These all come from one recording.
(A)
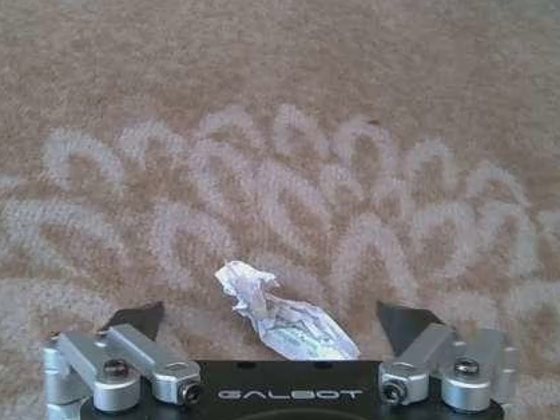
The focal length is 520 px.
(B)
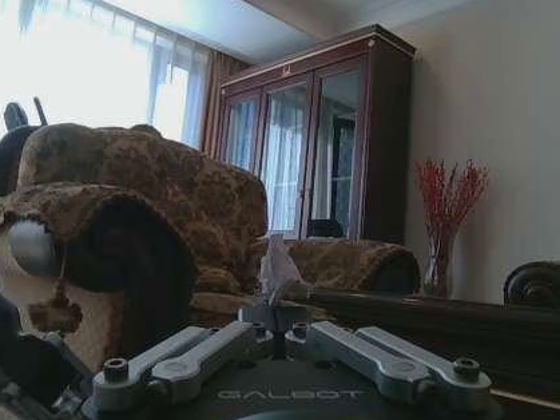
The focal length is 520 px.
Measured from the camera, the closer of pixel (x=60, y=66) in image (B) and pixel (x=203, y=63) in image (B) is pixel (x=60, y=66) in image (B).
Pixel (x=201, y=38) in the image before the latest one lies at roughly 0.36 meters from the camera.
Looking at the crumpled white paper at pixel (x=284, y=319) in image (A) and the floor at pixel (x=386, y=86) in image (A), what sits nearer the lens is the crumpled white paper.
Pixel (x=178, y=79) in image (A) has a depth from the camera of 0.32 meters.
